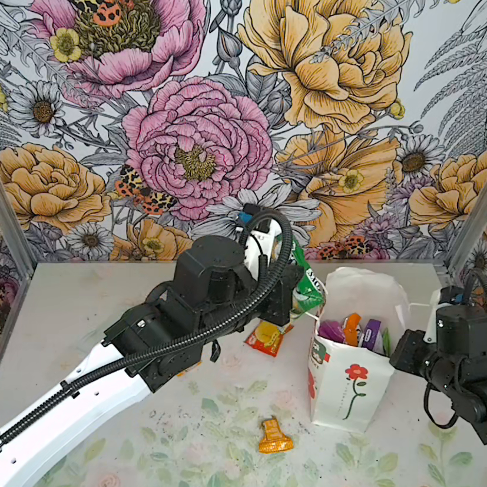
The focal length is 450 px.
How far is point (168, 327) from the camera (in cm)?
48.5
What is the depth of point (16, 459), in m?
0.410
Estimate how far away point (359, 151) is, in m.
1.017
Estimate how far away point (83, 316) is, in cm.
111.3
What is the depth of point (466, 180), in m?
1.085
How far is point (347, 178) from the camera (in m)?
1.073
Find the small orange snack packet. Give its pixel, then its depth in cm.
(274, 441), 89.9 cm
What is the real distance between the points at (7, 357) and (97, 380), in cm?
70.9
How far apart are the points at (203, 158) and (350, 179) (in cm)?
35.8
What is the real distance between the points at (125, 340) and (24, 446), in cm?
13.6
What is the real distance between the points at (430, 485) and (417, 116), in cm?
75.8
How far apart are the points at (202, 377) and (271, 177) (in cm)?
49.9
